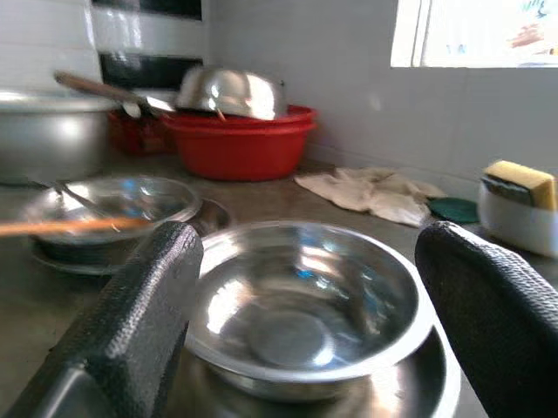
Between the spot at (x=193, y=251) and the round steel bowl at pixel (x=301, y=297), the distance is 0.188 m.
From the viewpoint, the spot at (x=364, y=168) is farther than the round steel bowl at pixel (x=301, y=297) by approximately 0.389 m.
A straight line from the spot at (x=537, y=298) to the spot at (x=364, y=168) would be 0.608 m long.
